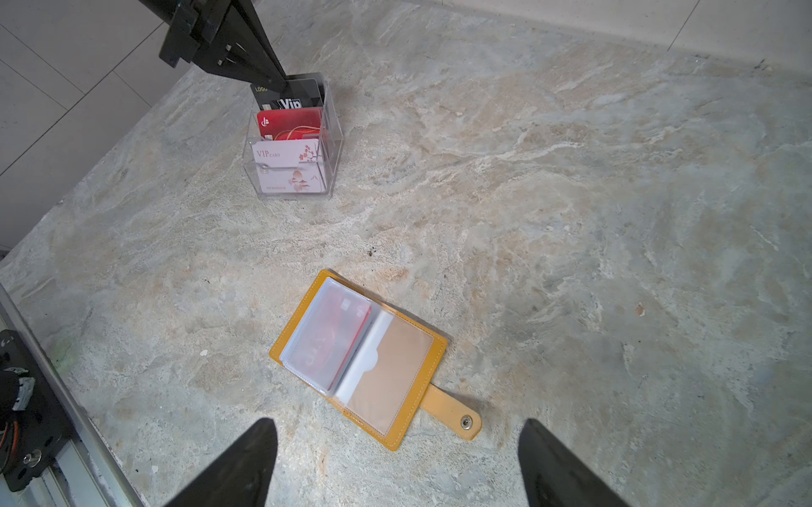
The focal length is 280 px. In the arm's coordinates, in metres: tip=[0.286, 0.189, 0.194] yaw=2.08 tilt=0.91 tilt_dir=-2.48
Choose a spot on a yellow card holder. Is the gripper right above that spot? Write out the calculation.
Yellow card holder: at (412, 345)
Where the gripper would land: (427, 421)
Error right in the image ≈ -0.010 m
Error up in the image ≈ 0.062 m
Image right, in the arm's axes = (cos(yaw), sin(yaw)) = (cos(2.08), sin(2.08)) = (-0.487, 0.873)
Image up, in the arm's axes = (-sin(yaw), cos(yaw)) = (-0.873, -0.487)
Move = error right × image right + error up × image up = -0.010 × (-0.487, 0.873) + 0.062 × (-0.873, -0.487) = (-0.049, -0.039) m
Goal = tip + move = (0.286, 0.189) + (-0.049, -0.039) = (0.237, 0.150) m
Distance to move = √((-0.049)² + (-0.039)²) = 0.063 m
Lined up (within 0.02 m)? 0.063 ≥ 0.02, so no
